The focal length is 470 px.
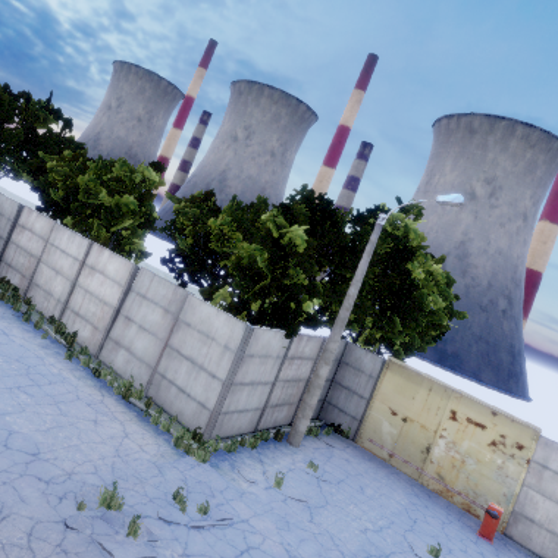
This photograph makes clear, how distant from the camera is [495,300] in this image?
82.9m

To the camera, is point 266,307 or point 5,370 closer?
point 5,370

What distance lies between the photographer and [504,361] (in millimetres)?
81254

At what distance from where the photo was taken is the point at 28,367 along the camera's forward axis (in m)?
14.1

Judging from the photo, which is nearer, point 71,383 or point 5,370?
point 5,370

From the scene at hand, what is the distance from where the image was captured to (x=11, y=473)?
372 inches

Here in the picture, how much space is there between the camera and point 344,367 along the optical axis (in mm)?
22030

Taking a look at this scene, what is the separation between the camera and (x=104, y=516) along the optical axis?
9569mm

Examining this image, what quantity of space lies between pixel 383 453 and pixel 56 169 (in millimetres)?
19265

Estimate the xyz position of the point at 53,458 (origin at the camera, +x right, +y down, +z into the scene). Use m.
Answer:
(-5.01, 3.92, 10.55)

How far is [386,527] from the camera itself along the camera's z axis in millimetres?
14956

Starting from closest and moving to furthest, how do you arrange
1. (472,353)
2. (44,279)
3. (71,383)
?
(71,383)
(44,279)
(472,353)

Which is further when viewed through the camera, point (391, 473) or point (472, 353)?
point (472, 353)

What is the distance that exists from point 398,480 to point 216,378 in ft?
29.2

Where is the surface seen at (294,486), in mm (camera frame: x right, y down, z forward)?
(367, 5951, 14747)

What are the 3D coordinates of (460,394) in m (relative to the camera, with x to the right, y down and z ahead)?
(6.96, 4.33, 19.84)

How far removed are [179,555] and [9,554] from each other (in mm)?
3158

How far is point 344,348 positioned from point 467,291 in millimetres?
65997

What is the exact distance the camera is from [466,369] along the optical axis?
256ft

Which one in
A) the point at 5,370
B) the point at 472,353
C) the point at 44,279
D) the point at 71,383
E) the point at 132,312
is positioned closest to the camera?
the point at 5,370

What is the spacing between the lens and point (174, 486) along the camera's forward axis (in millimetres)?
11762

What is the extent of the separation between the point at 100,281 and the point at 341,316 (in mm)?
9266

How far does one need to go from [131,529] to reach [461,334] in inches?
3034
